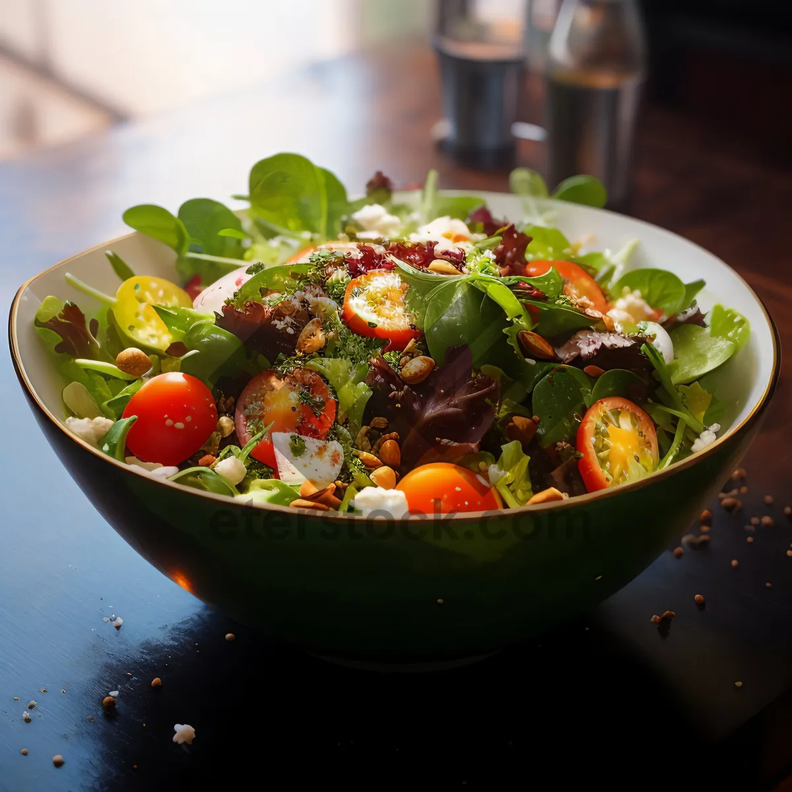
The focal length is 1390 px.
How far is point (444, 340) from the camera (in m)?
0.440
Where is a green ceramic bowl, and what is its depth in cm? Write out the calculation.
Location: (408, 559)
Edge pixels: (103, 515), (725, 476)
Size in pixels = √((725 − 103)² + (515 − 476)²) = 623 px
Real size ≈ 17.5 cm
Distance = focal length × real size / size in pixels = 1390 × 17.5 / 623 = 39.0 cm
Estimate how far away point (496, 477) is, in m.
0.420
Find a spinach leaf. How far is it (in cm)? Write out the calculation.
Location: (297, 195)
Edge pixels: (250, 174), (341, 216)
Size in pixels = √((341 − 250)² + (216 − 174)²) = 100 px
Real size ≈ 4.0 cm
Distance = focal length × real size / size in pixels = 1390 × 4.0 / 100 = 55.6 cm
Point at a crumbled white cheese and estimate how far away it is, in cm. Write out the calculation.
Location: (308, 460)
Edge pixels: (274, 452), (340, 466)
Size in pixels = √((340 − 274)² + (466 − 452)²) = 67 px
Real size ≈ 2.1 cm
Distance = focal length × real size / size in pixels = 1390 × 2.1 / 67 = 43.6 cm
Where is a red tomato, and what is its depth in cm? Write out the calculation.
Location: (447, 490)
Edge pixels: (398, 484), (499, 496)
Size in pixels = √((499 − 398)² + (496 − 484)²) = 102 px
Real size ≈ 3.0 cm
Distance = focal length × real size / size in pixels = 1390 × 3.0 / 102 = 40.9 cm
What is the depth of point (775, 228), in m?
0.732
